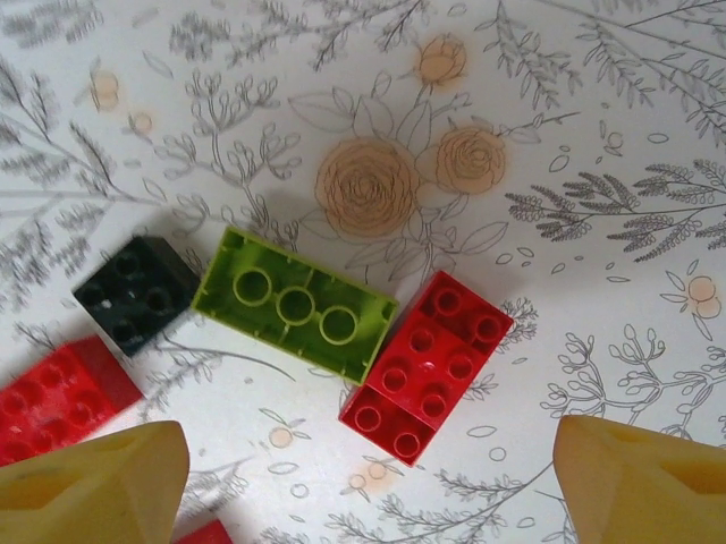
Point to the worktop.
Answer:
[566, 170]

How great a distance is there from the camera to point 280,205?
6.70 inches

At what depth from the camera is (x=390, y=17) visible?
0.168 meters

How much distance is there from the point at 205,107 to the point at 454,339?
0.417ft

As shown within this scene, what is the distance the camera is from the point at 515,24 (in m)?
0.168

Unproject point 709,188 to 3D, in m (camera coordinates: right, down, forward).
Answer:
(0.134, -0.032, 0.170)

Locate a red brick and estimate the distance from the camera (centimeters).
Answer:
(428, 365), 15.2 centimeters

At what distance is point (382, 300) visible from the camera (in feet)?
0.525

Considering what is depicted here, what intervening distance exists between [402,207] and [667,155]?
0.105 metres

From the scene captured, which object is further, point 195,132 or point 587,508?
point 195,132

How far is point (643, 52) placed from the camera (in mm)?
168

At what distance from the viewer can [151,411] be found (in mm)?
173

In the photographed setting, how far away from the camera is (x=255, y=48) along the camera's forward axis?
0.168 meters

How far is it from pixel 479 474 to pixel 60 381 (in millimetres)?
157

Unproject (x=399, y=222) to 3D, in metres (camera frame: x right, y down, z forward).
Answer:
(0.013, -0.019, 0.171)

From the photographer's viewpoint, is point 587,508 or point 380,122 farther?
point 380,122

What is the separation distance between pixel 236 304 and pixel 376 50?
109mm

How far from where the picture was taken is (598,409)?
17.3 centimetres

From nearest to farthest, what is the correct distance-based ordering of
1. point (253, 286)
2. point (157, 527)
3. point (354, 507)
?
point (157, 527) < point (253, 286) < point (354, 507)
